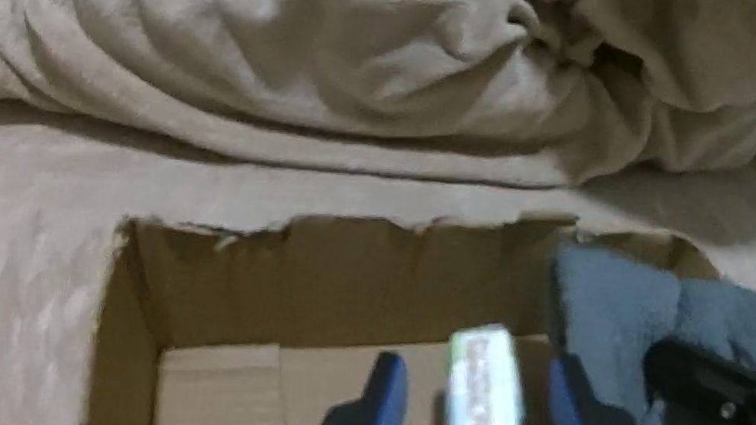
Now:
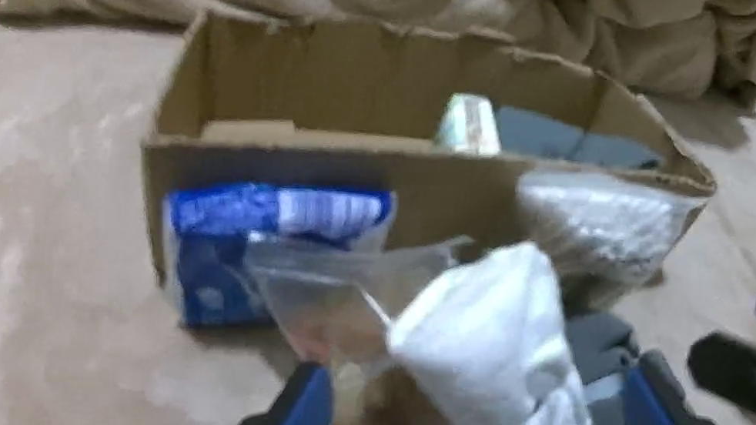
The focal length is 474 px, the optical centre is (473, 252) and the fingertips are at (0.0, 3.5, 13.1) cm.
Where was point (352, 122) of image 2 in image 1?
[357, 332]
